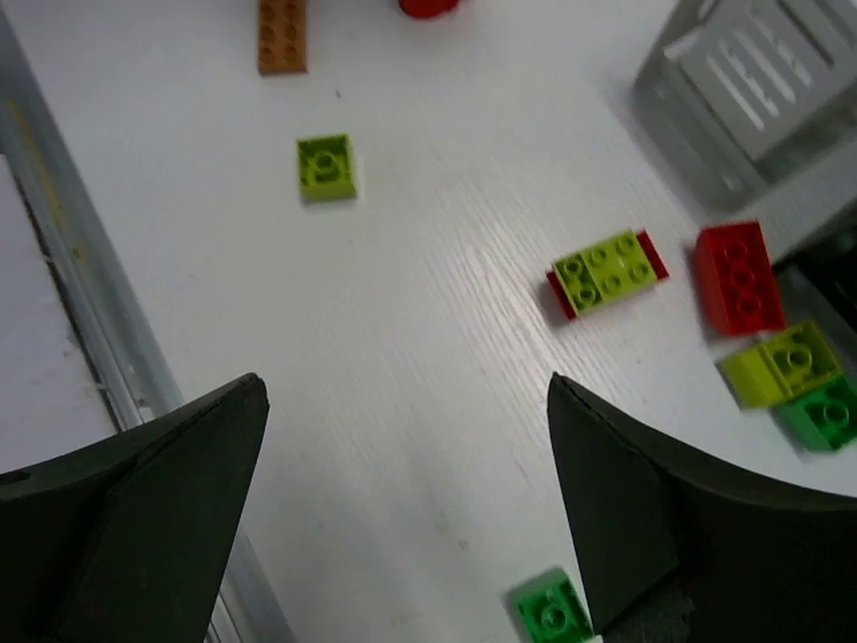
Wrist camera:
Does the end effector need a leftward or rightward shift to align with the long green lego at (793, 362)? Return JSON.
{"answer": "right"}
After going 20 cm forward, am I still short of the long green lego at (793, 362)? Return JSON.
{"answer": false}
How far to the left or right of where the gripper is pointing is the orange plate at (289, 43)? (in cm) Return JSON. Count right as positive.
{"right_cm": -8.7}
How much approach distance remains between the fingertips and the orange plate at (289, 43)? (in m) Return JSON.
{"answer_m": 0.280}
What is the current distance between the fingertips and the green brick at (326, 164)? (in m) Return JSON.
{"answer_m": 0.218}
